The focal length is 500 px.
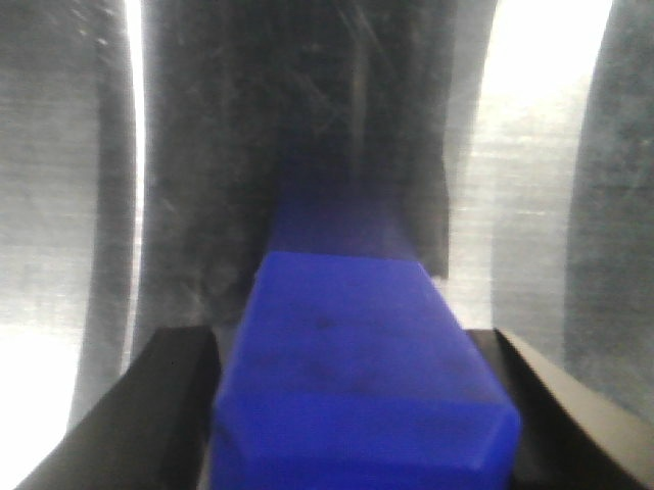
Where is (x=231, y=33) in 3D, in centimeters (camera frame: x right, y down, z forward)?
(-2.3, -4.8, 12.5)

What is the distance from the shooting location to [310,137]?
0.430ft

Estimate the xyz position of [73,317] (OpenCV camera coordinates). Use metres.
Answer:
(-0.070, 0.025, 0.140)

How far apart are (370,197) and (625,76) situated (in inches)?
2.83

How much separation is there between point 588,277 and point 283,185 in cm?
8.9

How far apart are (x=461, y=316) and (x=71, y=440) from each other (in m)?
0.105

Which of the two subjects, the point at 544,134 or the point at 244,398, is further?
the point at 544,134

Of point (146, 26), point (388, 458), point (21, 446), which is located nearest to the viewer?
point (388, 458)

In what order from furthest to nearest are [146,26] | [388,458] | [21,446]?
[21,446] → [146,26] → [388,458]

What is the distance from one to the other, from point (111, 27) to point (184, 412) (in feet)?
0.309

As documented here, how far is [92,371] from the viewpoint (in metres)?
0.144

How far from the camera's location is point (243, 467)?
0.062 metres

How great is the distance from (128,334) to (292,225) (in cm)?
5.6

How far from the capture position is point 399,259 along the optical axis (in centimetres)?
13.8

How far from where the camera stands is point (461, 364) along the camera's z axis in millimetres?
74

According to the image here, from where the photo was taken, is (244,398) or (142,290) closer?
(244,398)

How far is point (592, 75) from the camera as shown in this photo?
13.0 centimetres

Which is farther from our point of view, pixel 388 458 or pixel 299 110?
pixel 299 110

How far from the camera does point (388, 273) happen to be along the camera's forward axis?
12.0cm

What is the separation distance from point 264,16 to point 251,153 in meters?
0.033

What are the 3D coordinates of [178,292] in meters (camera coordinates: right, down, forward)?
(-0.041, 0.018, 0.139)

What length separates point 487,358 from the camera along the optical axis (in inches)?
3.76

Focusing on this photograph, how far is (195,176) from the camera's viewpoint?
0.435ft
